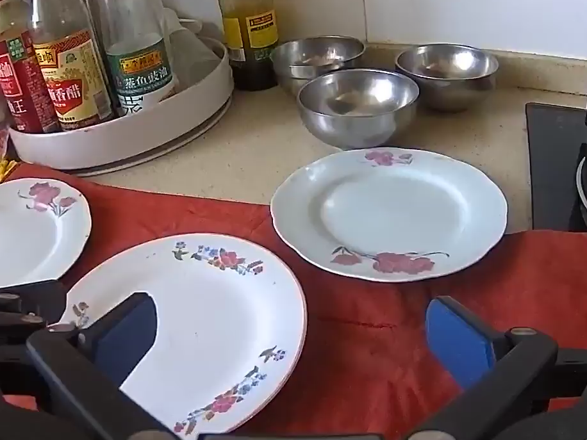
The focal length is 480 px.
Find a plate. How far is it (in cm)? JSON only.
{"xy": [388, 215], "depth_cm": 35.7}
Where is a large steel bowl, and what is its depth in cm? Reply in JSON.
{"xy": [359, 93], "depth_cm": 47.8}
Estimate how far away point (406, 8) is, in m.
0.556
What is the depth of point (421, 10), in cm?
55.1
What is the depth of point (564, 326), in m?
0.242
